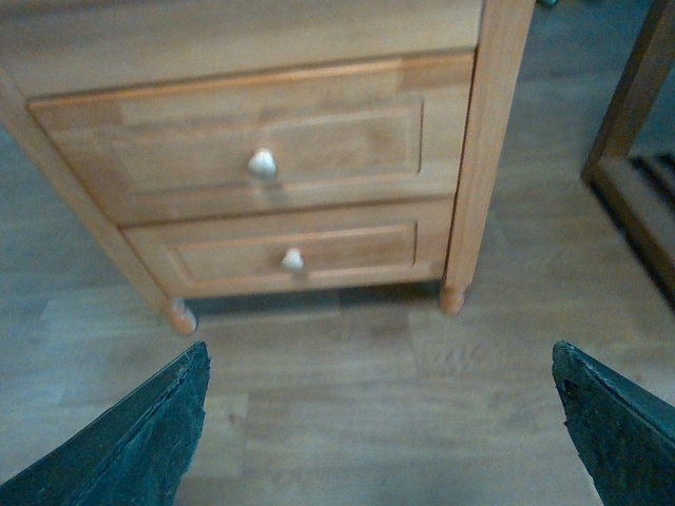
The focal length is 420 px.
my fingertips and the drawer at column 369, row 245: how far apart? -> 411 millimetres
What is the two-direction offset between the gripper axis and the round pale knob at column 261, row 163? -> left: 81 millimetres; down: 50 millimetres
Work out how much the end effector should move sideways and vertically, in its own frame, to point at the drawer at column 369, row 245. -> right: 28 millimetres; down: 172 millimetres
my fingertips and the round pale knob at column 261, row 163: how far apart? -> 319 millimetres
